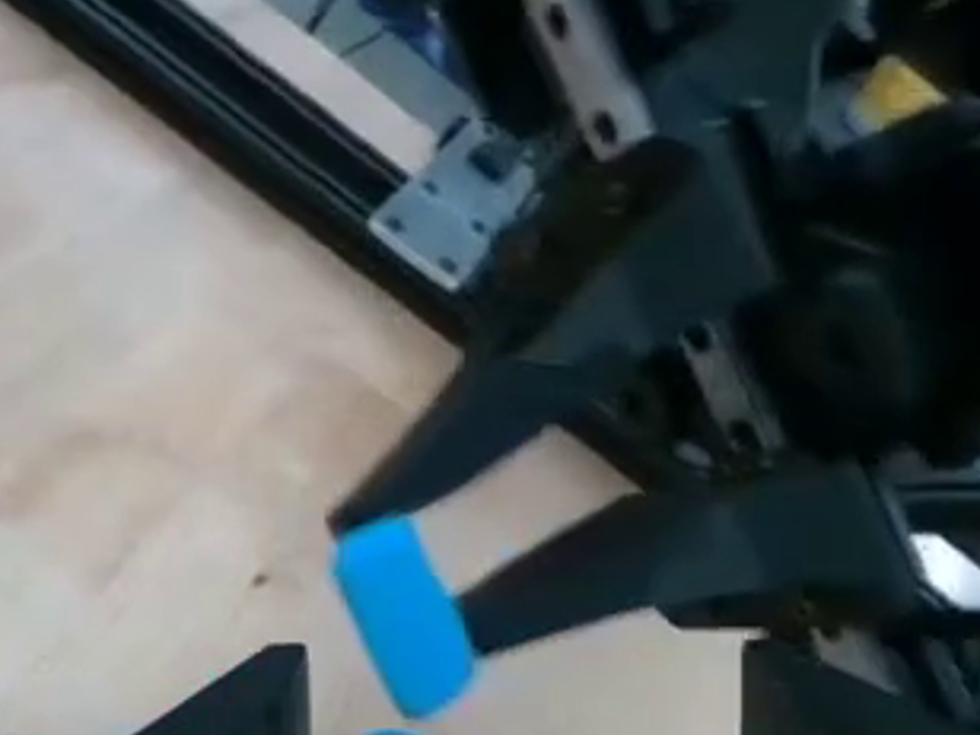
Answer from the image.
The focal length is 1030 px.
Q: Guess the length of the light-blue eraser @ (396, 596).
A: 2.4 cm.
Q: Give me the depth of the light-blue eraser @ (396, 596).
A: 12.7 cm.
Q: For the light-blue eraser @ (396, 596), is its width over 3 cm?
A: No.
